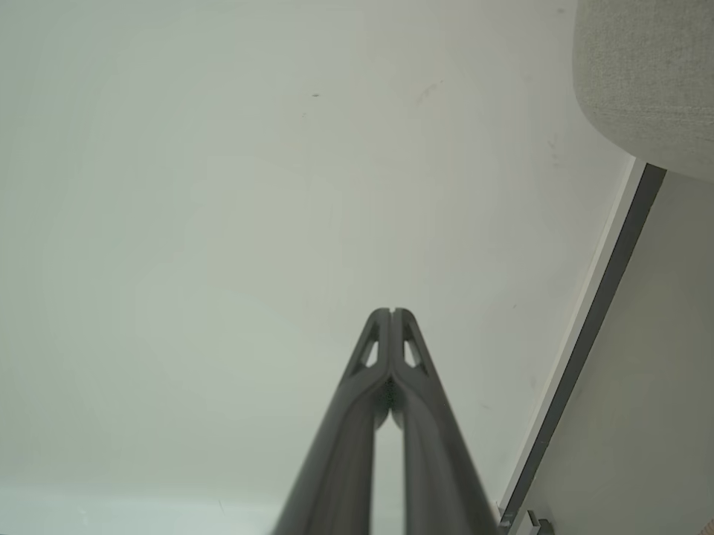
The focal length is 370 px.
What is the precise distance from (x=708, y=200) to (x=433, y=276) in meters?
0.448

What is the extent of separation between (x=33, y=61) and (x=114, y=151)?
6.04 inches

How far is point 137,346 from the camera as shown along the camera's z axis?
771 mm

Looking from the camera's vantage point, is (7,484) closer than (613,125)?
No

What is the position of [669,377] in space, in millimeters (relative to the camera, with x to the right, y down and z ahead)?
(513, 179, 523)

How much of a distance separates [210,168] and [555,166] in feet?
1.864

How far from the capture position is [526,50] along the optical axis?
527 mm

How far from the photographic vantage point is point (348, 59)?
21.49 inches

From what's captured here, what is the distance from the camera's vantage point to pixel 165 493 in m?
0.966

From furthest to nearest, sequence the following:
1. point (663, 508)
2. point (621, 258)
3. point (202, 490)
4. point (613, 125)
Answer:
point (202, 490), point (621, 258), point (663, 508), point (613, 125)

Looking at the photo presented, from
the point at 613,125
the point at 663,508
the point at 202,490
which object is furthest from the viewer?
the point at 202,490

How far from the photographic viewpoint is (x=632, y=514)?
555mm

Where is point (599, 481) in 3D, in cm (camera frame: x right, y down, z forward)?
(49.8, 44.1, 65.7)

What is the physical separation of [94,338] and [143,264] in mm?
220

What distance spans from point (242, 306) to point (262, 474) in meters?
0.507

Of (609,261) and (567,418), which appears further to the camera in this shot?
(567,418)

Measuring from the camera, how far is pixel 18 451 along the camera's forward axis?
2.982 ft

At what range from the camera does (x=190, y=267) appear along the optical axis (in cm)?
69.3

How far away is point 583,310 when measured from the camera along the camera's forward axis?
69.0cm

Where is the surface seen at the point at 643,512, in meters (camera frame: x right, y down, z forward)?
(0.497, 0.427, 0.533)

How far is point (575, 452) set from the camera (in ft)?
2.441

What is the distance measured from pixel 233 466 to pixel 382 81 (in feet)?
3.063

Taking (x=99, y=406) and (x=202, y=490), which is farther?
(x=202, y=490)
